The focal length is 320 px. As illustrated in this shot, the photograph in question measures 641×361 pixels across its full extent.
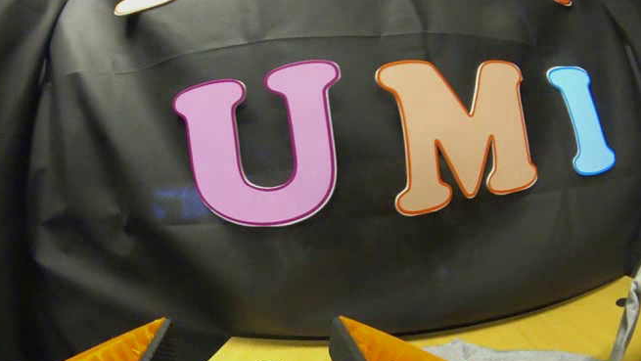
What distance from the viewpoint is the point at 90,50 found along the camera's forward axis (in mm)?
532

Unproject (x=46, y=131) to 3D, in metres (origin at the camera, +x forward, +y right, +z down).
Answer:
(0.495, -0.604, -0.132)

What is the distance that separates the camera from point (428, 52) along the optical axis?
0.57 m

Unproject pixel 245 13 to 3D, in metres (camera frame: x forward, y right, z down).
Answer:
(0.570, -0.142, -0.410)

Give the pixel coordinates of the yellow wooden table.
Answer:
[549,331]

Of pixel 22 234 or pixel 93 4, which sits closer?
pixel 22 234

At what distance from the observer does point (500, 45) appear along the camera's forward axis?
569 millimetres

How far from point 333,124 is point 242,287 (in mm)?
395

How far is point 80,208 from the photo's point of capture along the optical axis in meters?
0.52

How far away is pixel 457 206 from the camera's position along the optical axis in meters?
0.57

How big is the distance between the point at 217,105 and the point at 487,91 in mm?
551

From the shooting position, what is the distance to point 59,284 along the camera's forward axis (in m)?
0.48

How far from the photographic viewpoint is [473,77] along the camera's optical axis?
56.6cm

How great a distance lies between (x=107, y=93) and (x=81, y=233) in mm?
358

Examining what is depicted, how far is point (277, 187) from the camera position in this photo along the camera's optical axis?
55.5 cm

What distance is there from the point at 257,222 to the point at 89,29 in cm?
68.6

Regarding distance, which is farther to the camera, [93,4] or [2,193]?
[93,4]
